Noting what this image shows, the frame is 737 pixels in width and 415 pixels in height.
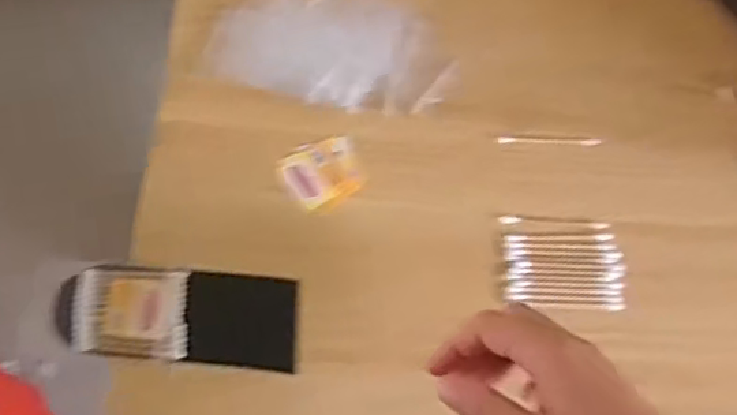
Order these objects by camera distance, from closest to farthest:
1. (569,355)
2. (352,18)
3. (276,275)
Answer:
(569,355) → (276,275) → (352,18)

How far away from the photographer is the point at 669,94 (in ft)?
2.027

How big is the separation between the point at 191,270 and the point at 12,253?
4.281ft

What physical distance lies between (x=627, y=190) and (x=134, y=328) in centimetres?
36.7

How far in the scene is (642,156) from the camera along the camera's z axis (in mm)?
607

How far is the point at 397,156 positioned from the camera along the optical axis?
587 mm

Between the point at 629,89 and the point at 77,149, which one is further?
the point at 77,149

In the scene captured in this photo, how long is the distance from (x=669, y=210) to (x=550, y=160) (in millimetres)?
87

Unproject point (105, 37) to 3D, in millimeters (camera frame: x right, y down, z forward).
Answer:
(-617, -396, 1739)

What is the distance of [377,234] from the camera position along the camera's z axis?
56.3cm

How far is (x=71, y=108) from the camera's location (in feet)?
5.709

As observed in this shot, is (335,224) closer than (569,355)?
No

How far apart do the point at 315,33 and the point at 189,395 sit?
290mm

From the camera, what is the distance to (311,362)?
53.0 cm

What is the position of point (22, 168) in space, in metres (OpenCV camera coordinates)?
(-0.791, -0.085, 1.700)

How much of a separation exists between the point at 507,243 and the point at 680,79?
7.63 inches

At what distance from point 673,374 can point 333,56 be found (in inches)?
13.08

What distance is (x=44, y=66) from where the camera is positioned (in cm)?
170.3

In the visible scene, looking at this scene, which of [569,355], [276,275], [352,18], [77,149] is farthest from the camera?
[77,149]

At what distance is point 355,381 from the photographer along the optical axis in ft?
1.706

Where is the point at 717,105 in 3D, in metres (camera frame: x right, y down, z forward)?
(0.255, -0.078, 0.611)

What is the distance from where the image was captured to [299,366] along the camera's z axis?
52.8 centimetres

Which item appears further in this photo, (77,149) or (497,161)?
(77,149)
